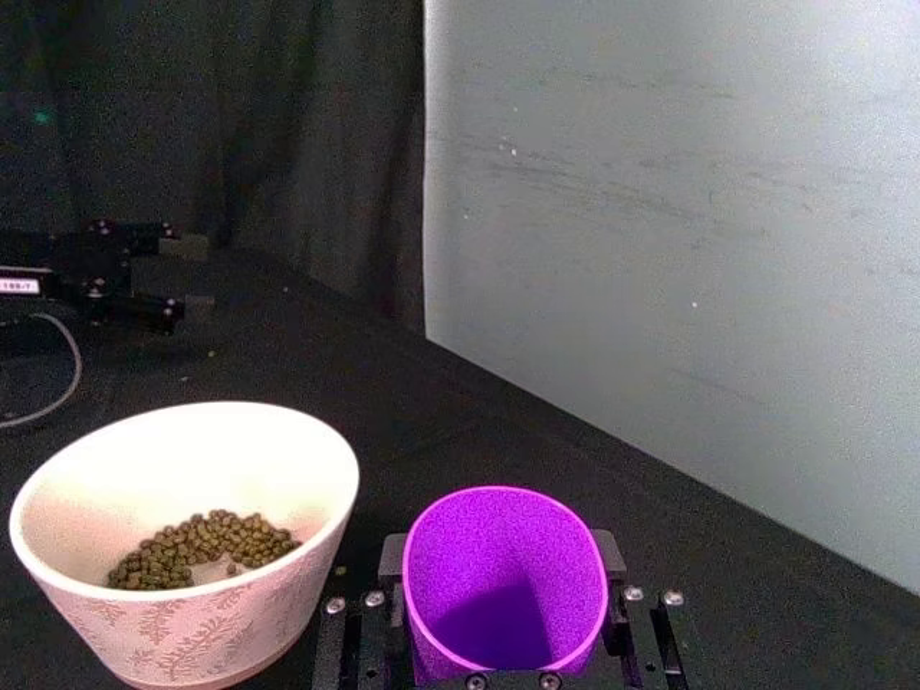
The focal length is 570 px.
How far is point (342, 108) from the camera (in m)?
0.875
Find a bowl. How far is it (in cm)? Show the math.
Location: (135, 477)
Edge pixels: (122, 420), (290, 644)
Size in pixels = √((290 − 122)² + (644 − 420)²) = 280 px
Real size ≈ 13.3 cm
Depth = focal length × real size ÷ size in pixels = 570 × 13.3 ÷ 280 = 27.1 cm
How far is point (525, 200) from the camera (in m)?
0.840
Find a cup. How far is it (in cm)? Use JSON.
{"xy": [503, 567], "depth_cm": 16.4}
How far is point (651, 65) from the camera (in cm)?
66.4
